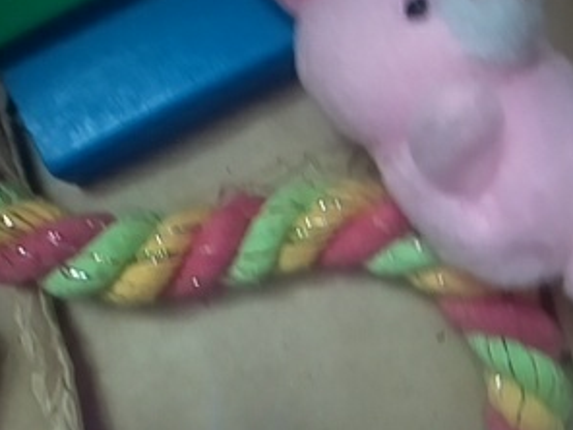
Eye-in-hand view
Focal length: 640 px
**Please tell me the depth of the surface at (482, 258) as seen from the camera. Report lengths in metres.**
It's about 0.102 metres away.

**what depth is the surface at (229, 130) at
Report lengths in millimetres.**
Depth: 142 millimetres.

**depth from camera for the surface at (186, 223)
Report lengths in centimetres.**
12.4 centimetres or so.

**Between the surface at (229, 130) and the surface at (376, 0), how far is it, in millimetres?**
Roughly 49 millimetres.

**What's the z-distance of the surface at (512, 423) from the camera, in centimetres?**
12.1 centimetres or so.

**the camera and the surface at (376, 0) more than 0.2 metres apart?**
No

